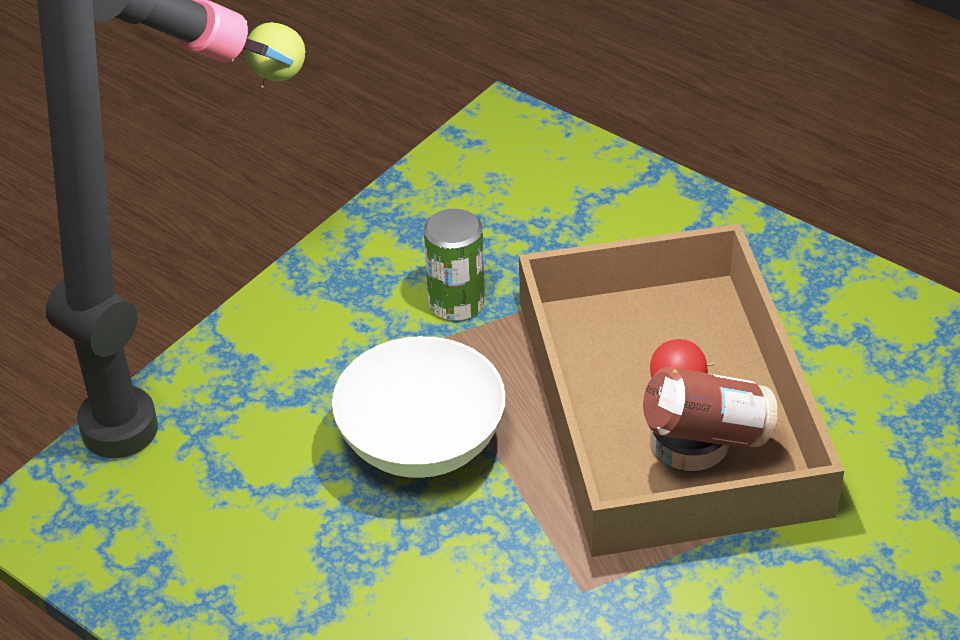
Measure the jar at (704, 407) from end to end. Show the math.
Physical size ~ 13.9 cm
Edges: (644, 397), (776, 419)
Size in the image = sqrt((776 - 644)**2 + (419 - 397)**2) = 134 px
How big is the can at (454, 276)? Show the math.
Physical size ~ 13.2 cm
Edges: (452, 208), (456, 320)
Size in the image = sqrt((456 - 452)**2 + (320 - 208)**2) = 112 px
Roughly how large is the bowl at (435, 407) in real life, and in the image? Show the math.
Physical size ~ 18.2 cm
Edges: (333, 407), (503, 407)
Size in the image = 503 - 333 = 170 px
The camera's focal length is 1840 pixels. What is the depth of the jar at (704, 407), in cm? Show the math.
Depth = focal length * physical size / size in the image = 1840 * 13.9 / 134 = 190.9 cm
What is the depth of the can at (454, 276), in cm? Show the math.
Depth = focal length * physical size / size in the image = 1840 * 13.2 / 112 = 216.9 cm
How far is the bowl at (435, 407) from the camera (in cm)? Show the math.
Depth = focal length * physical size / size in the image = 1840 * 18.2 / 170 = 197.0 cm
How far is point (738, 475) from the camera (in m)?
1.953
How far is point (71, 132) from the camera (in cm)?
172.8
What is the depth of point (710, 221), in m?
2.242
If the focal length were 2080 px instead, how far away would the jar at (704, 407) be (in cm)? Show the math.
Depth = focal length * physical size / size in the image = 2080 * 13.9 / 134 = 215.8 cm
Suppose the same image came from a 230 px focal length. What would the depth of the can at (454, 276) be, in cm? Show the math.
Depth = focal length * physical size / size in the image = 230 * 13.2 / 112 = 27.1 cm
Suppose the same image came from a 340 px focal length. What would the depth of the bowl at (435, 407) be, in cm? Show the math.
Depth = focal length * physical size / size in the image = 340 * 18.2 / 170 = 36.4 cm
